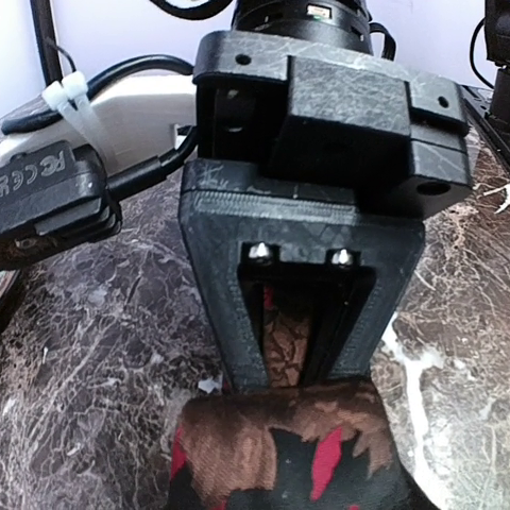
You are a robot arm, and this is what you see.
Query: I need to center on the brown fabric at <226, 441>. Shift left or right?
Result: Left, no doubt.
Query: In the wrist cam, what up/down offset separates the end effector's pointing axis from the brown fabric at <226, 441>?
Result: It's 0.025 meters up.
